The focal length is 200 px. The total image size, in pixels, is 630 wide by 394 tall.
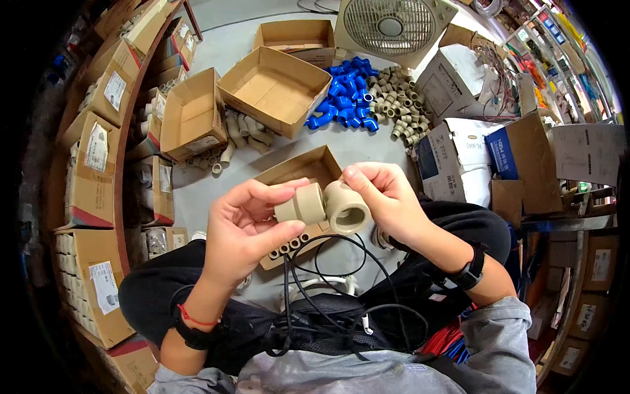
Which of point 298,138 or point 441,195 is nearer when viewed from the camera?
point 441,195

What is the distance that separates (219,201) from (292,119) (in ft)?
1.46

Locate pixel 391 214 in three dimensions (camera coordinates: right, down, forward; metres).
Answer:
(0.059, 0.013, 0.170)

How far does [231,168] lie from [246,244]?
538 mm

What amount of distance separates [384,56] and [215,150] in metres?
0.73

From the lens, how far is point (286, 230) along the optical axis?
0.16 metres

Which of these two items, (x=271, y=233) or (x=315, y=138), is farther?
(x=315, y=138)

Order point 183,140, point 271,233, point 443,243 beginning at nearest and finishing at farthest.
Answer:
1. point 271,233
2. point 443,243
3. point 183,140

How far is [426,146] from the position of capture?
57.0 cm

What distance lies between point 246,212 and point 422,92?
2.601 feet

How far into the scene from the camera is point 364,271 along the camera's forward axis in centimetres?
63.3

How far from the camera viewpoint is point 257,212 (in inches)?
7.25

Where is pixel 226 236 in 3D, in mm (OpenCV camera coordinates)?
(-77, 29, 146)

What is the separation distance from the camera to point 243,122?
56.7 cm

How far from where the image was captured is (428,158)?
57.5 centimetres

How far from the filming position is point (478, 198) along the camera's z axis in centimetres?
43.9

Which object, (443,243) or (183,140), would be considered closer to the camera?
(443,243)

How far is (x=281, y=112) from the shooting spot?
0.55 m

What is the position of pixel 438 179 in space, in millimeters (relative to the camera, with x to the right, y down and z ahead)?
(354, -64, 548)

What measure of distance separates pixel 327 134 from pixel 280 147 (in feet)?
0.53

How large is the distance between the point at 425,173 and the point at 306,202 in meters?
0.57

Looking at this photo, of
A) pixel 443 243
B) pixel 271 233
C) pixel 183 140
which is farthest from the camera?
pixel 183 140

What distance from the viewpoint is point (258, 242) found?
15.0 cm
